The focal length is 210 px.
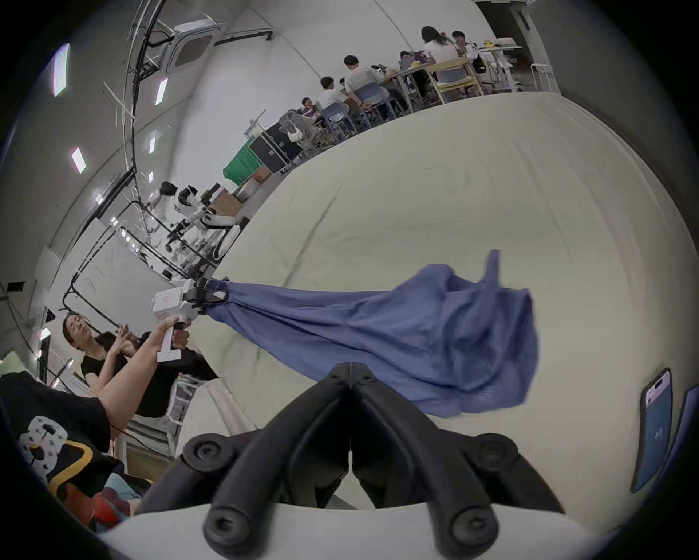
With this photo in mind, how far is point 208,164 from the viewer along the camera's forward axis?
7.13 metres

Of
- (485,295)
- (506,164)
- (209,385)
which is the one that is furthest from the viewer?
(209,385)

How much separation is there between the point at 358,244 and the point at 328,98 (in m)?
3.55

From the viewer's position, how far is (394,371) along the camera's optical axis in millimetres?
244

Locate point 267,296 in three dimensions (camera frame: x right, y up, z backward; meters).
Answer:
(-0.174, -0.033, -0.418)

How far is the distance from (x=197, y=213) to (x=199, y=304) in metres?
2.39

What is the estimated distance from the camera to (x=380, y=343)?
27.0cm

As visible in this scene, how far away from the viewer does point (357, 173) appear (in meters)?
0.71

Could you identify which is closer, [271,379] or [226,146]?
[271,379]

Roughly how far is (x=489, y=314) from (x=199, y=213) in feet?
9.48

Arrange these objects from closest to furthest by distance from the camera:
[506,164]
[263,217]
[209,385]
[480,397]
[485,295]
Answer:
[480,397], [485,295], [506,164], [209,385], [263,217]

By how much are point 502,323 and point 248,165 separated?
32.176 feet

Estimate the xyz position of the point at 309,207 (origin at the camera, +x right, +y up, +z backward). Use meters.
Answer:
(-0.153, 0.278, -0.757)

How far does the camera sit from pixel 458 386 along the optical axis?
18.4cm

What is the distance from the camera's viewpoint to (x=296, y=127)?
116.88 inches

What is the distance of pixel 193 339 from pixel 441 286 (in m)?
1.05

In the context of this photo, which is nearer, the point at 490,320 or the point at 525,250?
the point at 490,320

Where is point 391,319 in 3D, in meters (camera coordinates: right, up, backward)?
(0.057, -0.053, -0.274)

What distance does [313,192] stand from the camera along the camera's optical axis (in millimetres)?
848

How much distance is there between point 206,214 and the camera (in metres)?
2.24

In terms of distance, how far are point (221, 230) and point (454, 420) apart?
3.92m

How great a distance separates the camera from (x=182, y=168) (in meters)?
6.78

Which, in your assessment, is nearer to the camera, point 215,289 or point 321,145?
point 215,289
